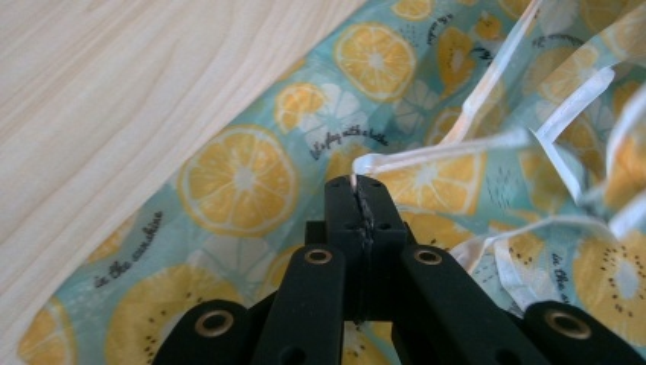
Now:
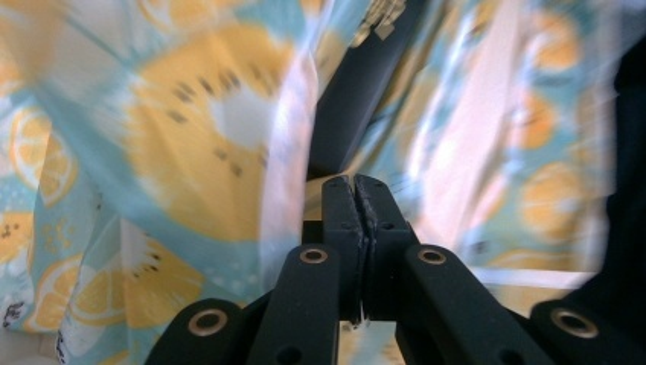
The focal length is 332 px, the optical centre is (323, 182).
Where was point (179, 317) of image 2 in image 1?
on the gripper
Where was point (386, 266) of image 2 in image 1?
on the gripper
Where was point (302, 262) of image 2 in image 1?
on the gripper
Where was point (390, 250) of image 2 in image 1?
on the gripper
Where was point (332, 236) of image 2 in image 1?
on the gripper
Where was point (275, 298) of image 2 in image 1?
on the gripper
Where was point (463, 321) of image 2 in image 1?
on the gripper
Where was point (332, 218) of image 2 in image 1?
on the gripper
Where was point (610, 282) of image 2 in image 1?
out of view
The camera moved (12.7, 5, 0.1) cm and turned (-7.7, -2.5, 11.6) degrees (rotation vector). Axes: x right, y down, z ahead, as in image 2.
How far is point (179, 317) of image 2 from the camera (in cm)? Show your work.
Match in image 1: it moves with the camera, so can't triangulate
Estimated depth ≈ 5.8 cm
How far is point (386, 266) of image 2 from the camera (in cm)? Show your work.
Match in image 1: it moves with the camera, so can't triangulate
Estimated depth ≈ 8.1 cm
